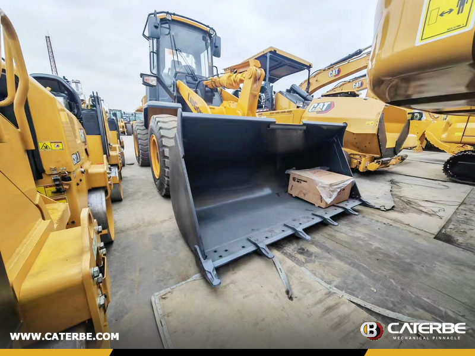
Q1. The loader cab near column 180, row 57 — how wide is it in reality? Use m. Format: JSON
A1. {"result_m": 1.48}

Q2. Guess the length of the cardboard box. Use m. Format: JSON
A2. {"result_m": 0.76}

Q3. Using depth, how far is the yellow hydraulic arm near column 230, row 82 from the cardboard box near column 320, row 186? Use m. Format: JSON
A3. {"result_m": 2.15}

